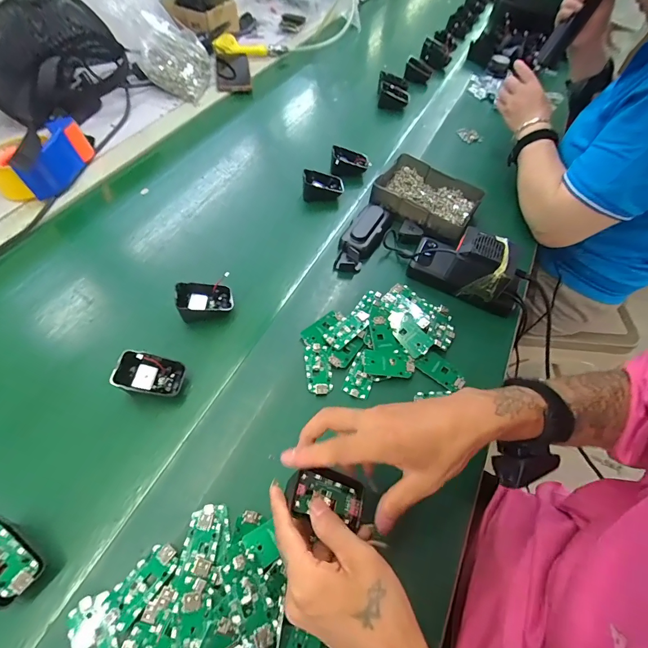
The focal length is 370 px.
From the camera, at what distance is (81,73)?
0.755 m

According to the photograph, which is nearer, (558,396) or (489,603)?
(558,396)

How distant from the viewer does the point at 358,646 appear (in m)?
0.246

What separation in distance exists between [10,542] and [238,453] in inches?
7.81

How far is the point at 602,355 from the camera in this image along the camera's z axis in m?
0.851

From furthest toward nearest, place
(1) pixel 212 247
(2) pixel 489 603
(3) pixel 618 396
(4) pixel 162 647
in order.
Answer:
(1) pixel 212 247 > (2) pixel 489 603 > (3) pixel 618 396 > (4) pixel 162 647

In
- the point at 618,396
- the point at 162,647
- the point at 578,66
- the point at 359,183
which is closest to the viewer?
the point at 162,647

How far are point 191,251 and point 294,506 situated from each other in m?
0.443

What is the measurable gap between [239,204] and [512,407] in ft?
1.739

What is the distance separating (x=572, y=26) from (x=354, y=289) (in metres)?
0.617

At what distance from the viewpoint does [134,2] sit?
0.735 meters

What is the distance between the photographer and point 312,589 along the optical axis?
252 millimetres

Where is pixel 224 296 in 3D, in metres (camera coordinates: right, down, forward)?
(-0.133, -0.037, 0.494)

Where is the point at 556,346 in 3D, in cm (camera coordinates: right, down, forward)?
(53.1, 5.1, 84.1)

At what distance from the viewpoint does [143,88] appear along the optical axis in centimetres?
79.5

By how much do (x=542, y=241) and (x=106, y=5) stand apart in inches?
35.02

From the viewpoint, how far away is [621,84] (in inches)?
22.48

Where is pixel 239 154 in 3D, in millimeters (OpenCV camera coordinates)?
(-159, -317, 690)

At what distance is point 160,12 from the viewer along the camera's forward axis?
78.7 cm

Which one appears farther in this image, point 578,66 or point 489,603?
point 578,66

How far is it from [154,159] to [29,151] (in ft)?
0.617

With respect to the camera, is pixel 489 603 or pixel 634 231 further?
pixel 634 231

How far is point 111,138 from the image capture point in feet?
2.339
